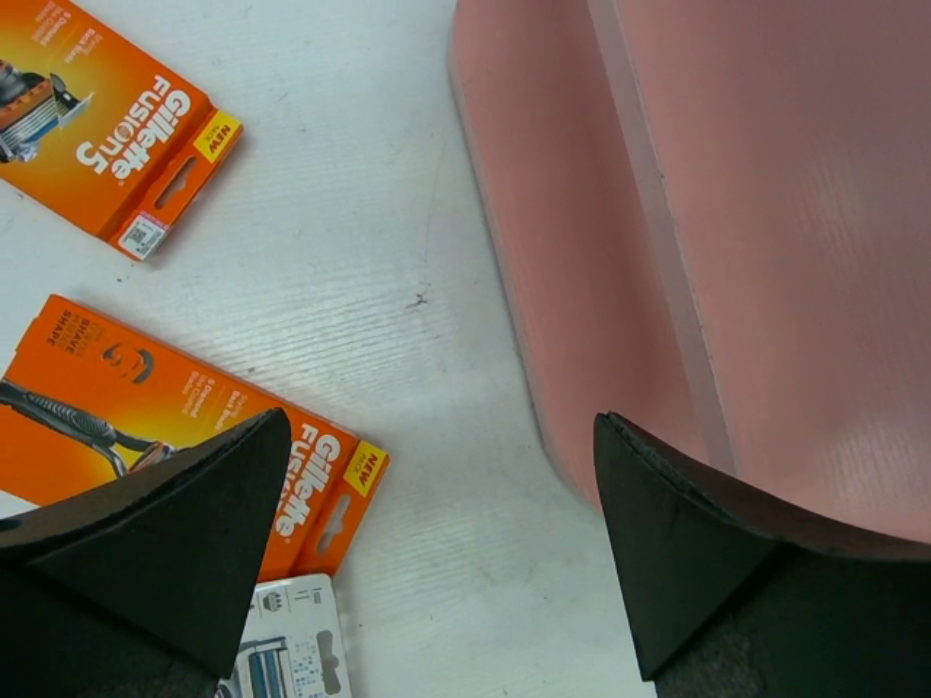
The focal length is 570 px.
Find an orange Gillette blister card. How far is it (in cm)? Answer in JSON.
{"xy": [111, 138], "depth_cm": 30.3}
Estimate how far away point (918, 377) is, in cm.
18.6
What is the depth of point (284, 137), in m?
0.34
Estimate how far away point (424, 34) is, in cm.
36.2
